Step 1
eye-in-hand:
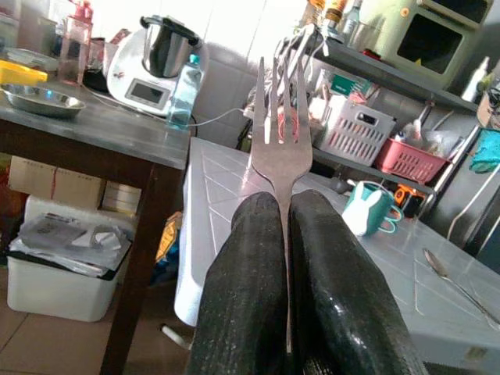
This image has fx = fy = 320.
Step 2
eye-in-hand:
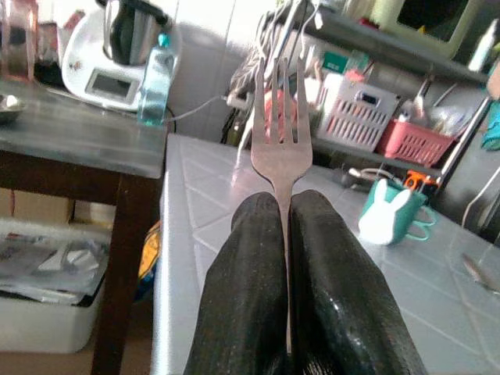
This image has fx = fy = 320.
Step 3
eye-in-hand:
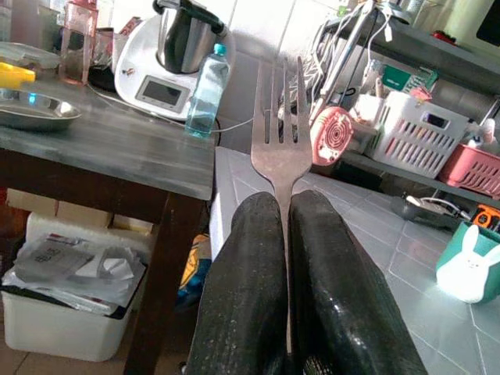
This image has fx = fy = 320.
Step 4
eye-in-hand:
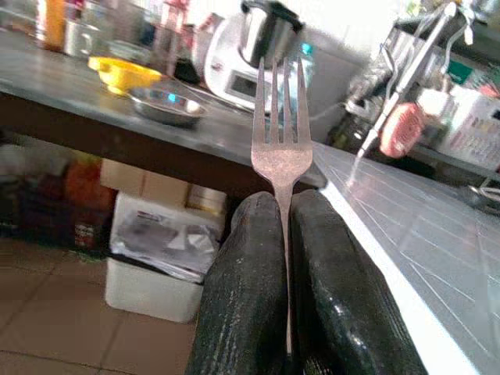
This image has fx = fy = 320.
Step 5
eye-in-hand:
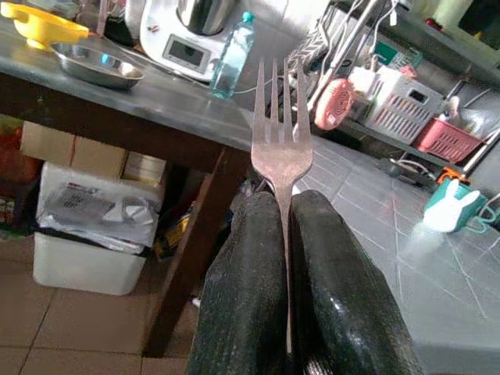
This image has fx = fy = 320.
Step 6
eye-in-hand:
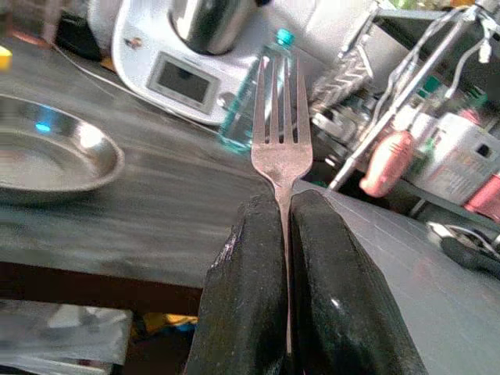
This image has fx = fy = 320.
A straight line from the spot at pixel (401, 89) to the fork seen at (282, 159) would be 25.9 inches long.
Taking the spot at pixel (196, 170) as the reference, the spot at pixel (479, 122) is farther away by 14.7 inches.
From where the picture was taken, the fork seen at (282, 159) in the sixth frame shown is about 4.6 inches away.
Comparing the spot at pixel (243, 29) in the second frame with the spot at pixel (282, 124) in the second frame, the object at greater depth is the spot at pixel (243, 29) in the second frame.
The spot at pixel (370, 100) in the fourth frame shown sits 41.7 inches from the camera.
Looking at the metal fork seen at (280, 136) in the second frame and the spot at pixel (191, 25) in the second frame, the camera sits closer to the metal fork seen at (280, 136) in the second frame.
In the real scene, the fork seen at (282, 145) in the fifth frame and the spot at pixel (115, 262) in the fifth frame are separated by 38.9 inches, point to point.
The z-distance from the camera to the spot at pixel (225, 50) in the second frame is 47.8 inches.
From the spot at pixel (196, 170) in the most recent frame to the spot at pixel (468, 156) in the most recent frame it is 28.3 inches.
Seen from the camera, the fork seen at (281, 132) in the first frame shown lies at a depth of 5.1 inches.
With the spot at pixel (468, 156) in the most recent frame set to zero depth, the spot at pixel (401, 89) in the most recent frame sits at -5.1 inches.
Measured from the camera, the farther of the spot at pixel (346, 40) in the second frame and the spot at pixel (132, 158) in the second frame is the spot at pixel (346, 40) in the second frame.
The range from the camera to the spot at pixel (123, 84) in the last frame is 25.0 inches.
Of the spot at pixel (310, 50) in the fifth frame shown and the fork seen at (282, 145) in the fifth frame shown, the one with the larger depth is the spot at pixel (310, 50) in the fifth frame shown.
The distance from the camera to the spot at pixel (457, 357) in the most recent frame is 13.5 inches.
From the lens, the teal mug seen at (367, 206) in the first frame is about 24.3 inches away.
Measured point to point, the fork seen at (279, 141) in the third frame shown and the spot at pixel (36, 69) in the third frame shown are 37.2 inches apart.
